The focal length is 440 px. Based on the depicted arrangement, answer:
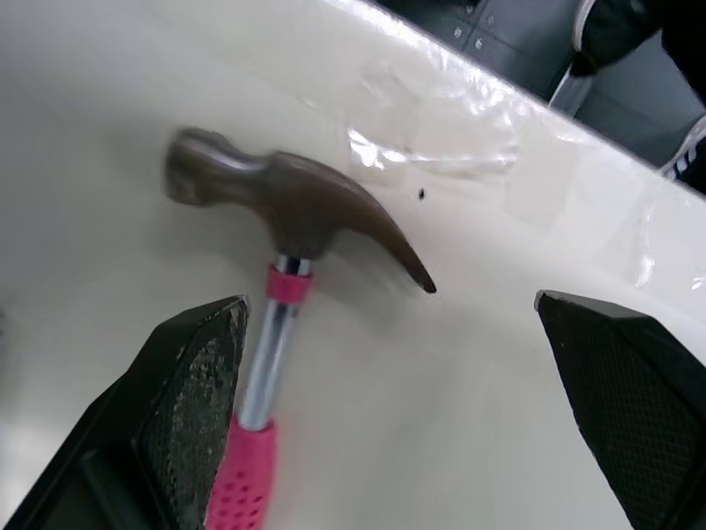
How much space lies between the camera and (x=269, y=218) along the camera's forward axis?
0.106m

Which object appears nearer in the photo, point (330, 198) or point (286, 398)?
point (330, 198)

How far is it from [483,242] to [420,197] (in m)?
0.023

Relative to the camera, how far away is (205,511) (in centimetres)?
7.3

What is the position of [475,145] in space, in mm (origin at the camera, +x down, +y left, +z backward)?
(-34, -33, -123)

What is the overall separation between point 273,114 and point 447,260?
6.4 centimetres

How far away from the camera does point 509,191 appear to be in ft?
0.416

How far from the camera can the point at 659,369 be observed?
6.4 centimetres

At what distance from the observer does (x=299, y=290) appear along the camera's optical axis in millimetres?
115

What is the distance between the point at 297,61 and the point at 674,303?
138 mm

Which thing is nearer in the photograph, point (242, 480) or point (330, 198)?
point (330, 198)

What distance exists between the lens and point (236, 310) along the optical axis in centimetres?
9.7

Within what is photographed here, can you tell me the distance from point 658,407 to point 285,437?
0.109m

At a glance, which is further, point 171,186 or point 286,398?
point 286,398

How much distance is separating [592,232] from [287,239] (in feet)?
0.302

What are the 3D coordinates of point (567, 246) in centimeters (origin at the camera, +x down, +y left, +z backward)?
(-0.6, -6.4, -13.2)

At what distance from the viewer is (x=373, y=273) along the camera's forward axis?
0.127 meters

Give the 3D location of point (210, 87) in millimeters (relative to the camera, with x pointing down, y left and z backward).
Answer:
(-47, 39, -114)

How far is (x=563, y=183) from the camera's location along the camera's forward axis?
128mm

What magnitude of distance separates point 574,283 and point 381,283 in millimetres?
60

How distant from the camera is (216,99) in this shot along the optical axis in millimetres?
115
